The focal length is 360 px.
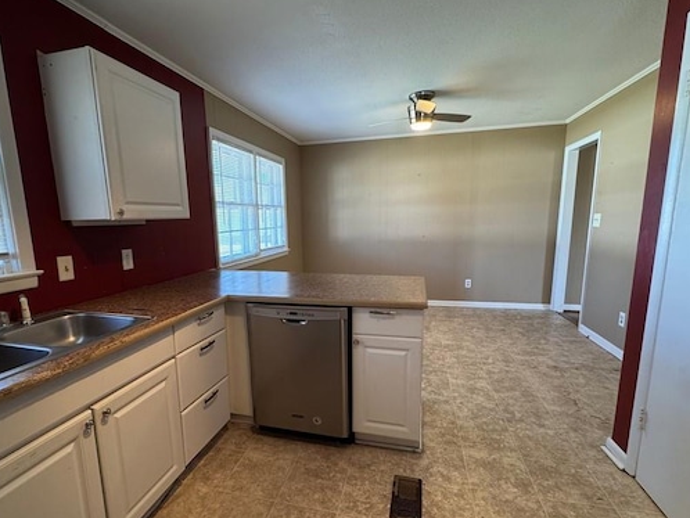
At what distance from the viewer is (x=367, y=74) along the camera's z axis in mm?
2887

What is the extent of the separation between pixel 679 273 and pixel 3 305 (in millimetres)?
2860

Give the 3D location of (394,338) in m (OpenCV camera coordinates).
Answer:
(0.26, 0.44, 1.94)

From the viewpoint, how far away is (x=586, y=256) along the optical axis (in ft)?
13.4

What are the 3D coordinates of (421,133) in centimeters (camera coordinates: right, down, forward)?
(101, -167, 504)

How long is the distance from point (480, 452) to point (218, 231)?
8.60 feet

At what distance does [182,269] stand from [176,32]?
1.54 m

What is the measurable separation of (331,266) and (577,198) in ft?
11.1

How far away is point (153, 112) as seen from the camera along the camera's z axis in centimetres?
195

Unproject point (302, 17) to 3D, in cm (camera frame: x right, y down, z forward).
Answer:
(-25, -133, 207)

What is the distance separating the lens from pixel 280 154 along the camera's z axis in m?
4.66

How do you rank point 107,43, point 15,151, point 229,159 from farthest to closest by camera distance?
point 229,159
point 107,43
point 15,151

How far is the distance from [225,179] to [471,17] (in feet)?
7.56

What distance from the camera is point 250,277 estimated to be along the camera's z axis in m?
2.64

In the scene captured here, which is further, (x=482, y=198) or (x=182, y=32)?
(x=482, y=198)

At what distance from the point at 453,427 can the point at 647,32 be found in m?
2.76

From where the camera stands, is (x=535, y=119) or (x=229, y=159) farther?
(x=535, y=119)

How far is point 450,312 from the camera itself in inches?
193

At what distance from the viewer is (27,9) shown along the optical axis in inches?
63.2

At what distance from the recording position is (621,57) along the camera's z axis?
285 cm

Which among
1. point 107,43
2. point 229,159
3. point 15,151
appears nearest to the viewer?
point 15,151

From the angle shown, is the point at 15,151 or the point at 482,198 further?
the point at 482,198

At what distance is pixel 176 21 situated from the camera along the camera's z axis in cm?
204
